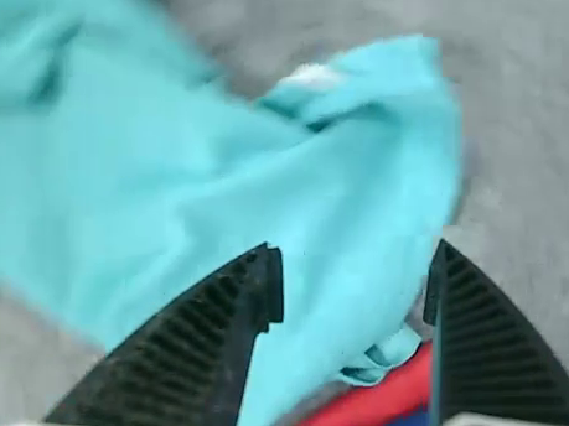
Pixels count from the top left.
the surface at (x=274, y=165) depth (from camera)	23.2 cm.
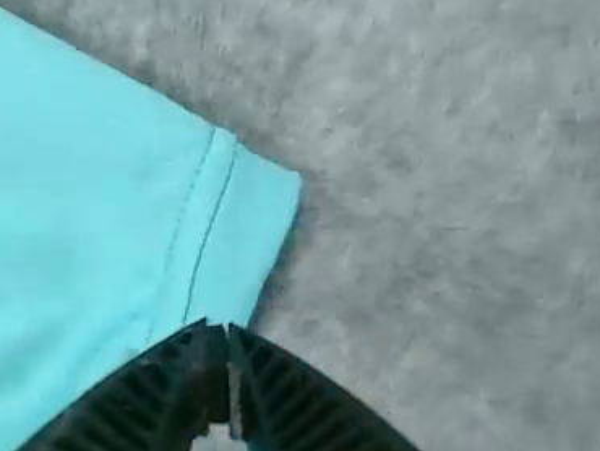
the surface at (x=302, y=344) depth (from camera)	20.5 cm.
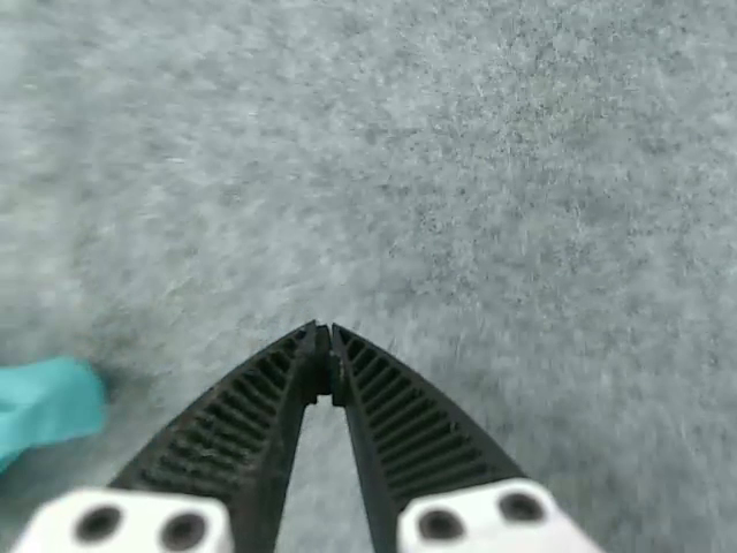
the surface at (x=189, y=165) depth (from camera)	16.9 cm.
